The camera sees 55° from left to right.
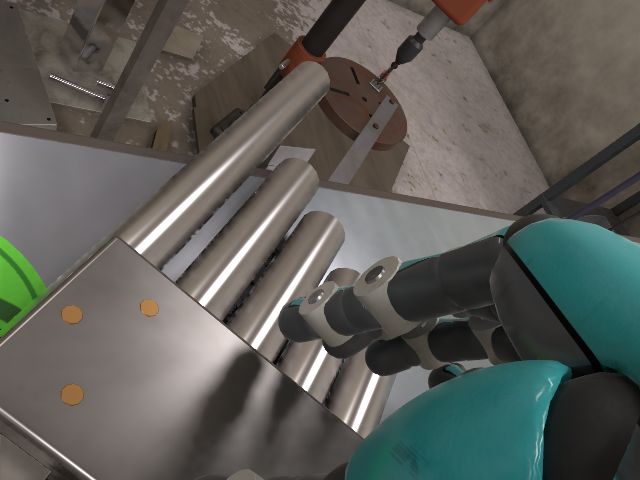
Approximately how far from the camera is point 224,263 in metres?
0.160

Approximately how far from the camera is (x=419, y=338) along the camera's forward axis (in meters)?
0.132

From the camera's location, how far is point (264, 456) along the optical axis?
0.403ft

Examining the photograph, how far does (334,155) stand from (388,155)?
0.809ft

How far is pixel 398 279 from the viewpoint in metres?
0.104

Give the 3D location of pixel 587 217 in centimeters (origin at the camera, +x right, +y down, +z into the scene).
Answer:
(90.2, -7.6, 206.1)

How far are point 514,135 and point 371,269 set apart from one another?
273.8 centimetres

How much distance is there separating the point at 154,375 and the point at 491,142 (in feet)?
8.290

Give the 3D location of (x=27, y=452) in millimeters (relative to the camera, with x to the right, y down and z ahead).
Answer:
(-50, 36, 104)

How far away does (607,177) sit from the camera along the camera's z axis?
2.403 meters

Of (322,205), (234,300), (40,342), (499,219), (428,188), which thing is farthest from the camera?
(428,188)

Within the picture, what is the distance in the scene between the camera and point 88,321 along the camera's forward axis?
0.117m

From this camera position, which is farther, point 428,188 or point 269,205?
point 428,188

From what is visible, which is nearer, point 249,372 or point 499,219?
point 249,372

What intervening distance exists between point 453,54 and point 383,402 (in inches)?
110.71

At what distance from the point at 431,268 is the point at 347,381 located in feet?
0.255

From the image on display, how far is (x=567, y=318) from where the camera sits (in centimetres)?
6.5

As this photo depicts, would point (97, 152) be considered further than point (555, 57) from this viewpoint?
No

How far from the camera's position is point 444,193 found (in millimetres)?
2062

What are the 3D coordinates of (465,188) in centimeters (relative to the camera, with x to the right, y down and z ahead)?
(51.5, -18.2, 216.5)

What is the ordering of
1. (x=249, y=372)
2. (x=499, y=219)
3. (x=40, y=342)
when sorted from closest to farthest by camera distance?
(x=40, y=342), (x=249, y=372), (x=499, y=219)

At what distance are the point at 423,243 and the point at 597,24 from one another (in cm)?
264.5

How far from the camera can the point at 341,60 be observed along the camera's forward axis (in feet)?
4.606
